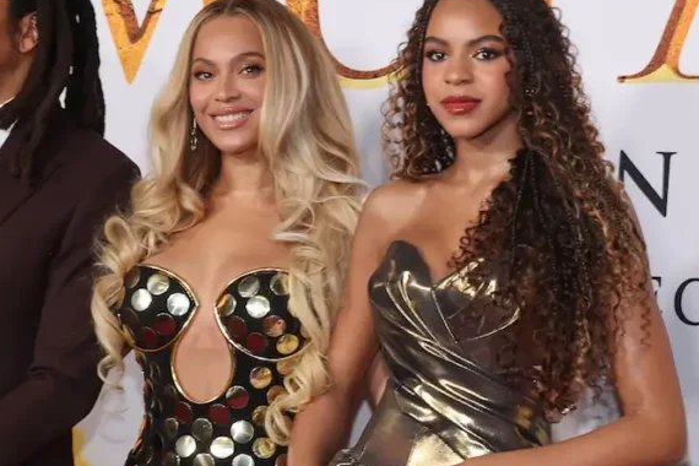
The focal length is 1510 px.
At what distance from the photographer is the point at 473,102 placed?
9.20 feet

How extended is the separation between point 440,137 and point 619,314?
54cm

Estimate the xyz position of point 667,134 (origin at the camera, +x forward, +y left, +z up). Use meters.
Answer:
(3.26, -0.67, 0.21)

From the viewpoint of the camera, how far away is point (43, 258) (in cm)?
321

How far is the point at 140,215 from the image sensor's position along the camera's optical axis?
10.7 ft

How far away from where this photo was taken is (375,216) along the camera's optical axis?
9.83 feet

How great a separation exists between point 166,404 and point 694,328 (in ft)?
3.70

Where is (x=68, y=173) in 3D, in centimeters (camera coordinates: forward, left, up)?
(328, 62, 13)

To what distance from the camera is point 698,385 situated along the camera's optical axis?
3233mm

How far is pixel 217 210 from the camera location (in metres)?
3.28

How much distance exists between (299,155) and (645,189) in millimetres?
742

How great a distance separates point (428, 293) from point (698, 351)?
0.77 metres

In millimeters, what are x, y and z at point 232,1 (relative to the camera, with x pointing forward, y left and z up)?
(3253, 253, 500)

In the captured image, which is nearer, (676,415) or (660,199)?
(676,415)

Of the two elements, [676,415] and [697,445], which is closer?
[676,415]

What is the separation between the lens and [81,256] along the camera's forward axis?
323cm

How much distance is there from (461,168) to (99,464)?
1.53m

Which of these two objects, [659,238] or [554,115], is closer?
[554,115]

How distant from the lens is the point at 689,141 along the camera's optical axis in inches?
128

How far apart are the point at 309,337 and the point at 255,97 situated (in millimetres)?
531

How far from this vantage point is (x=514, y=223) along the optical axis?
2767 mm
